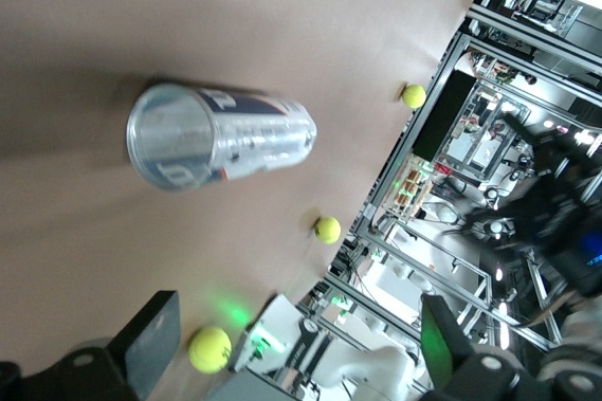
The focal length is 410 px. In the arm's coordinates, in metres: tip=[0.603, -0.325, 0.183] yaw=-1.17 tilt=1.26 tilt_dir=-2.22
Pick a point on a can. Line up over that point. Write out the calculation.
Can: pixel (223, 134)
Going straight down, the gripper lands at: (3, 112)
Error right in the image ≈ 0.080 m
Error up in the image ≈ -0.075 m
Image right, in the arm's axes = (cos(yaw), sin(yaw)) = (cos(-1.17), sin(-1.17)) = (0.390, -0.921)
Image up, in the arm's axes = (-sin(yaw), cos(yaw)) = (0.921, 0.390)
Move = error right × image right + error up × image up = 0.080 × (0.390, -0.921) + (-0.075) × (0.921, 0.390) = (-0.038, -0.103) m
Goal = tip + move = (0.603, -0.325) + (-0.038, -0.103) = (0.565, -0.428) m
Distance to move = √((-0.038)² + (-0.103)²) = 0.110 m
Already lined up (within 0.02 m)? 0.110 ≥ 0.02, so no
